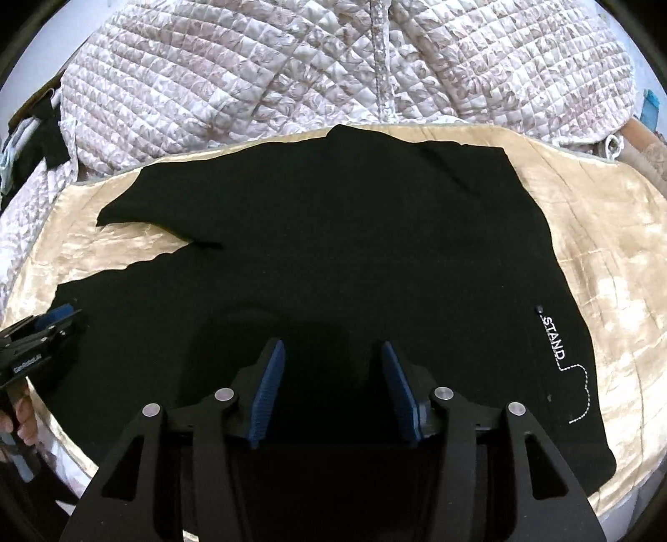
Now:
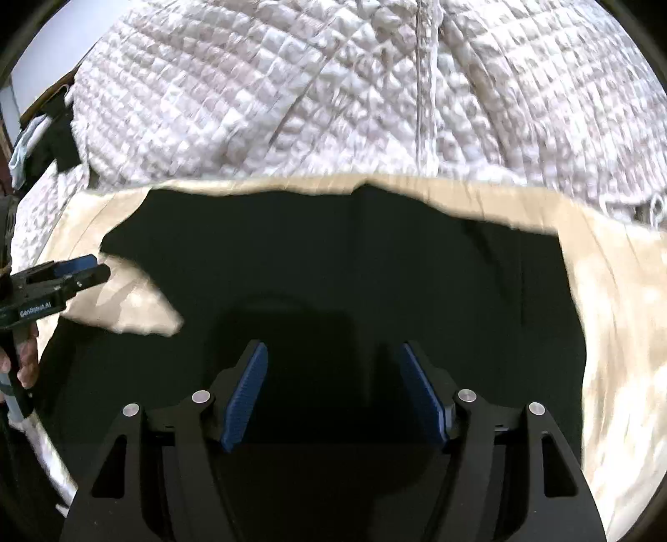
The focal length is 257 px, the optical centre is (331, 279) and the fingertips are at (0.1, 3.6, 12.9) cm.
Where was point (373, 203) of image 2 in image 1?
[346, 143]
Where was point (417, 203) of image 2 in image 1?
[381, 135]
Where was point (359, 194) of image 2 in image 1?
[333, 134]
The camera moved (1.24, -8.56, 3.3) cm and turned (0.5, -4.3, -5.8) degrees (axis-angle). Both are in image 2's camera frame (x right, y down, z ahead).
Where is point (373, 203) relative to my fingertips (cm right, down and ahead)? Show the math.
Same point in image 1: (346, 143)
Lens distortion: too large to triangulate
Depth by eye ≈ 21.9 cm
Right of the camera ≈ 3.7 cm
Down from the camera ≈ -6.8 cm
Offset = (right, down, depth) − fingertips = (3.7, -6.8, 21.9) − (0.1, 3.6, 12.9) = (3.6, -10.4, 9.0) cm
Between the fingers? no
